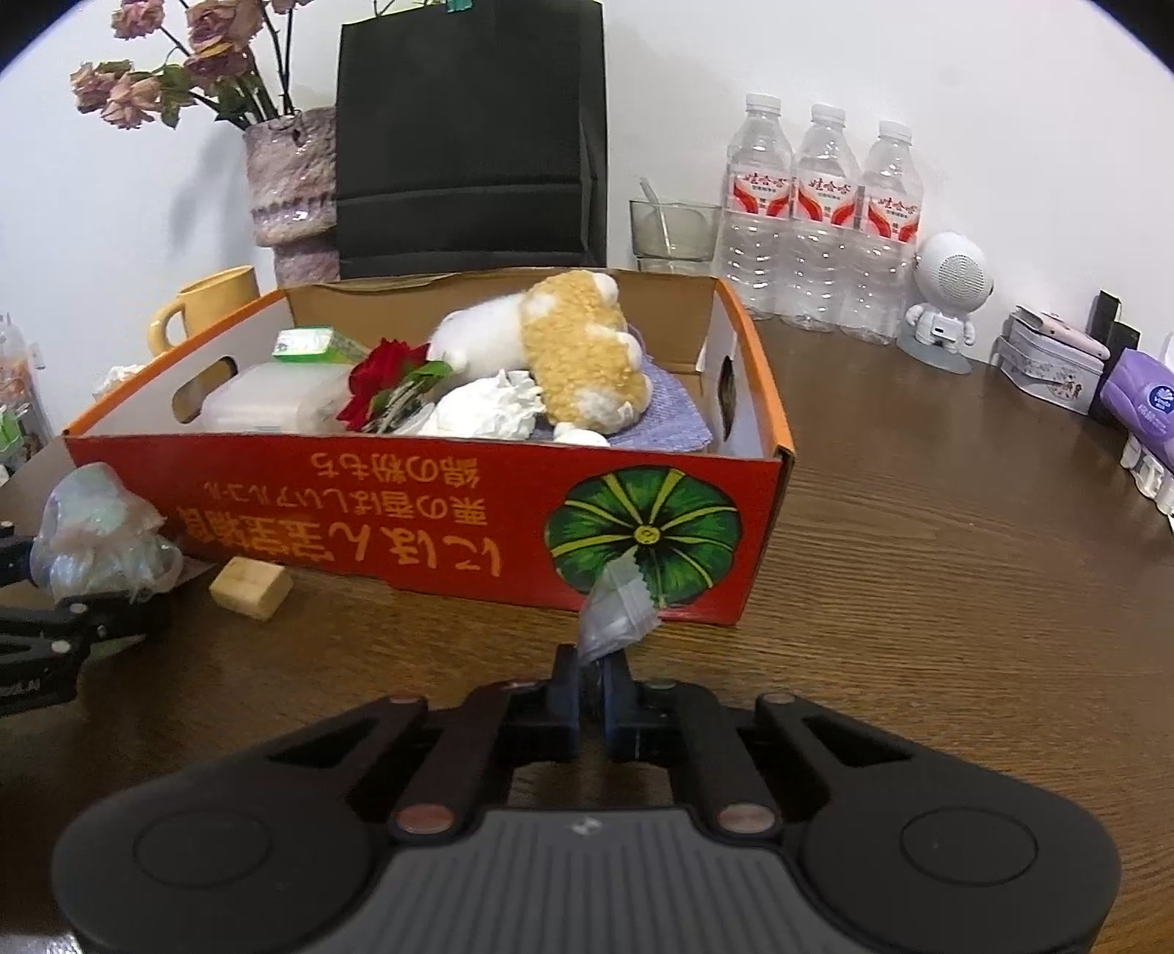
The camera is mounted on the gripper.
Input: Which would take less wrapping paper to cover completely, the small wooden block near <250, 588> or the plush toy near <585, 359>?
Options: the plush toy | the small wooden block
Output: the small wooden block
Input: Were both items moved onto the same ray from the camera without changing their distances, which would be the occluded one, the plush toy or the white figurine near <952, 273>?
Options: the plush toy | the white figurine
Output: the white figurine
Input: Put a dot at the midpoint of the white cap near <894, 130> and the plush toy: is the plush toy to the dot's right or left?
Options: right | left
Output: left
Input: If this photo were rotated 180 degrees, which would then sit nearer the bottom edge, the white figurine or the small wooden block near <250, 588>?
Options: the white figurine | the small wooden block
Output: the white figurine
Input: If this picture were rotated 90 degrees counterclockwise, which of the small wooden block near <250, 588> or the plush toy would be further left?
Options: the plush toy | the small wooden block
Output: the plush toy
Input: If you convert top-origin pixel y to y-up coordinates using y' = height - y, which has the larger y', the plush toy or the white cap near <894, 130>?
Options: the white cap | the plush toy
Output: the white cap
